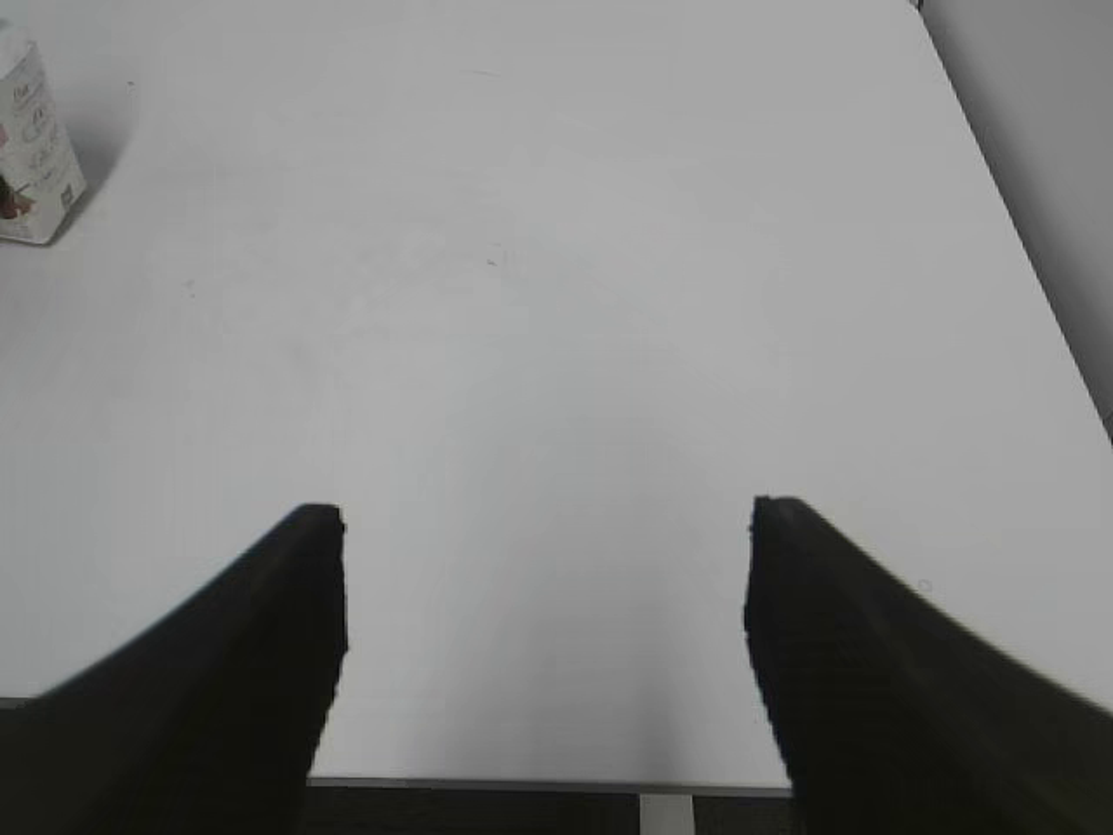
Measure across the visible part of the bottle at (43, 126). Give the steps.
True span: about 9.6 cm
Endpoints: (43, 61), (43, 244)
Apparent span = 244 - 61 = 183 px
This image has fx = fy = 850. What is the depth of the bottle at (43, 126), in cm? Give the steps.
Distance = focal length * true span / apparent span = 850 * 9.6 / 183 = 44.6 cm
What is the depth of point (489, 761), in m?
0.32
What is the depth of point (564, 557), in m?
0.38
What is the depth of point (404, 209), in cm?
50.2
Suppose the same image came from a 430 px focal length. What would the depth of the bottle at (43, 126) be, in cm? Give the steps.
Distance = focal length * true span / apparent span = 430 * 9.6 / 183 = 22.6 cm
